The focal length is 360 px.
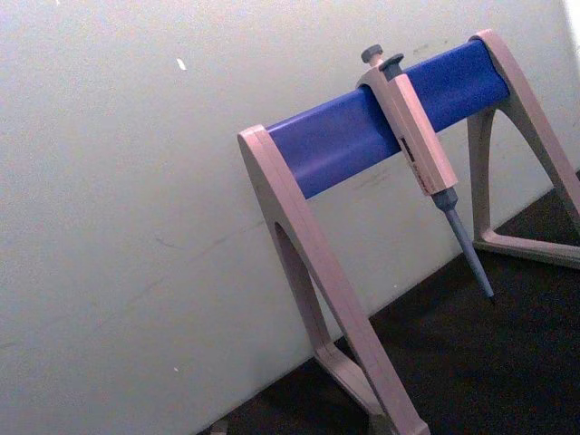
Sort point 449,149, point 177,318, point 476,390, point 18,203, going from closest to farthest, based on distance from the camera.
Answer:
point 476,390, point 18,203, point 177,318, point 449,149

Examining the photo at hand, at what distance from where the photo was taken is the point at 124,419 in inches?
15.20

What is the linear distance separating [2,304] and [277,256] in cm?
27.0

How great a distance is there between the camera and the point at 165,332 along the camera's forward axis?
384 millimetres

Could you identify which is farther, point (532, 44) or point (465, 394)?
point (532, 44)

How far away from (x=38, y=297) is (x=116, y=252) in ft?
0.268

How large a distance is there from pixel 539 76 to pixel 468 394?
45.4 cm

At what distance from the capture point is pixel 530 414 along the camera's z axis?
0.233 metres

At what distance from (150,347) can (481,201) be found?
392mm

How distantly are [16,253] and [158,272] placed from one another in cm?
12.9

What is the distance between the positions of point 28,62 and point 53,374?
303mm

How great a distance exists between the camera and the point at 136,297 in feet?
1.206

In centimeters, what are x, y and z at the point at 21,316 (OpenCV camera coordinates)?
(-25.8, 10.0, 33.8)

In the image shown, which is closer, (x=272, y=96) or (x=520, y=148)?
(x=272, y=96)

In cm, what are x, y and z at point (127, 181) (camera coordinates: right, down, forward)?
(-16.4, -3.0, 35.5)

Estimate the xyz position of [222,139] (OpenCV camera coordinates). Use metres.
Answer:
(-0.073, -0.077, 0.378)

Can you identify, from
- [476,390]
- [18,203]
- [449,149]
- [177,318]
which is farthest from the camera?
[449,149]

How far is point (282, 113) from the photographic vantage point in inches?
15.76

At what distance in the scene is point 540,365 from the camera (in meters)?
0.261

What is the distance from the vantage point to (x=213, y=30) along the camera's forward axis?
1.214 ft

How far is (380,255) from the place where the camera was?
0.448 m

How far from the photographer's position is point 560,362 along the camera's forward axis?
0.843ft

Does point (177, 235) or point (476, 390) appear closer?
point (476, 390)
